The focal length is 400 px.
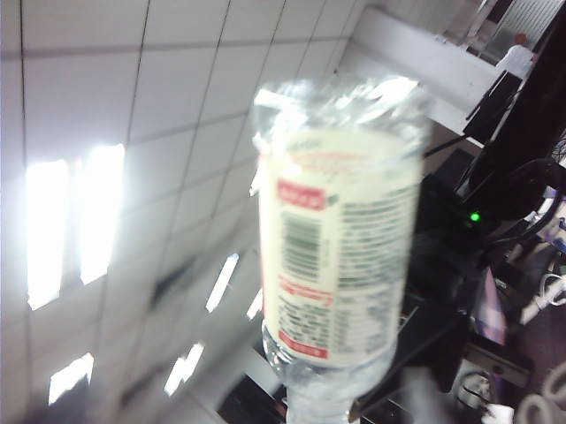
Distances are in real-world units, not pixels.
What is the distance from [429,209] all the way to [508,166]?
7.4 centimetres

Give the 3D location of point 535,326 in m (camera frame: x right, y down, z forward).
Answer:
(0.602, 0.280, 0.991)

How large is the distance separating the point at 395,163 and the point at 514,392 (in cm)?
92.9

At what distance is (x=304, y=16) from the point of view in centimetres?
289.7

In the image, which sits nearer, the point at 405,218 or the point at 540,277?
the point at 405,218

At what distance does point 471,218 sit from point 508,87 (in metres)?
2.26

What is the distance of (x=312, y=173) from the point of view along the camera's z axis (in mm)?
138

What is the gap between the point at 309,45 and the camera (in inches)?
123.47

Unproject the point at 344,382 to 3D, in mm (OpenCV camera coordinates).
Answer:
(25, 79, 187)

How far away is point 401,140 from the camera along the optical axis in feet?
0.46

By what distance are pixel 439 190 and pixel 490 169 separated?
0.04 metres

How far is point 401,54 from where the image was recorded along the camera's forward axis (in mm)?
3493

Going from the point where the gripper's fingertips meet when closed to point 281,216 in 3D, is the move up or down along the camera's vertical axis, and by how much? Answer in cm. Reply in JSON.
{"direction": "up", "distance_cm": 3.6}

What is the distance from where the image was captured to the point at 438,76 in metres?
3.39

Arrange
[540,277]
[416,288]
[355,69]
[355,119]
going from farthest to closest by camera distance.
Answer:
1. [355,69]
2. [540,277]
3. [416,288]
4. [355,119]

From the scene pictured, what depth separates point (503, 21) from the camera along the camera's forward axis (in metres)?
4.92

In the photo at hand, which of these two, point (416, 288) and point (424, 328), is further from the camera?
point (416, 288)

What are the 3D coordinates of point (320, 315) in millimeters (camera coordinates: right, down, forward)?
(12, 42, 163)

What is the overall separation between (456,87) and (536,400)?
309.6 centimetres

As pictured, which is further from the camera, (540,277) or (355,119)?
(540,277)

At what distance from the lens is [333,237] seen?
146 millimetres

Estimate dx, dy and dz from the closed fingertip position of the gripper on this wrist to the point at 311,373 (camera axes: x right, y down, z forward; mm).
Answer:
(19, 35, 88)

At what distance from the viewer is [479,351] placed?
0.838 feet

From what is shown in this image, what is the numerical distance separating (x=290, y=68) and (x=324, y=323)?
3.18 metres

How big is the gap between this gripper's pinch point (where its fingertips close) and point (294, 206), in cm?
6.6

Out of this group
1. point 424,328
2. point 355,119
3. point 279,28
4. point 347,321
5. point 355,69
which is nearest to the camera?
point 355,119
